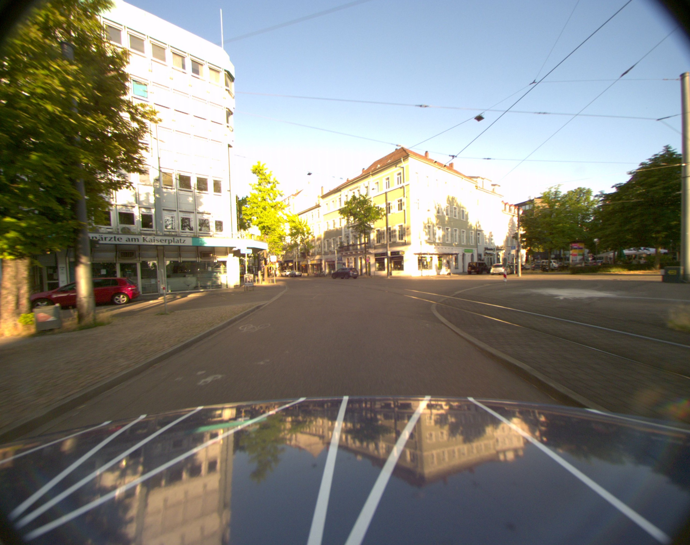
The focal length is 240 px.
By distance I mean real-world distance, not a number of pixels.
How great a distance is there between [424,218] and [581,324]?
3190 cm

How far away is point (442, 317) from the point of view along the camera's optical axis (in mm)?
8069

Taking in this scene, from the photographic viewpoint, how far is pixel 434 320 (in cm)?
755

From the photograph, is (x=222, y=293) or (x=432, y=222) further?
(x=432, y=222)

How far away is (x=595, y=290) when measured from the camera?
12484mm

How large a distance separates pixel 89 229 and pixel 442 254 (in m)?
39.5

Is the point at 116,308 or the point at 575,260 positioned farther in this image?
the point at 575,260

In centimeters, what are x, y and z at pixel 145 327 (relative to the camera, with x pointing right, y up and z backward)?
(-632, -165, -762)

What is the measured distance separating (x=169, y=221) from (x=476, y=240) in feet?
157

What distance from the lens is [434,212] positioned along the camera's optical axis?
3788 cm

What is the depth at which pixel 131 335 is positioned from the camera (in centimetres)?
667

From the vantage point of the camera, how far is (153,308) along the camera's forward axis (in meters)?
11.8

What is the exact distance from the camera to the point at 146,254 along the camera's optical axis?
56.8 ft

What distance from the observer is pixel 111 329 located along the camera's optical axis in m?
7.45

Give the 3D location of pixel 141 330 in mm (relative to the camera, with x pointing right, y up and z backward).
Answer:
(-6152, -1655, -7285)

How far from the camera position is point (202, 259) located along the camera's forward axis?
1896 centimetres

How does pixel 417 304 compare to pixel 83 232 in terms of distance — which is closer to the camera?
pixel 83 232

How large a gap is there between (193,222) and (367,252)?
27836mm

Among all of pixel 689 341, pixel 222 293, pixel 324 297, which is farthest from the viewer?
pixel 222 293

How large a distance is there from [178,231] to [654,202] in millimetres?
45933

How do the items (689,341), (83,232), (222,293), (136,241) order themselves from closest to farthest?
(689,341), (83,232), (136,241), (222,293)

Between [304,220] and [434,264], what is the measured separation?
2631 centimetres

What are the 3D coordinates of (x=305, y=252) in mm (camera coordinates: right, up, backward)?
(-8892, 5075, -53192)
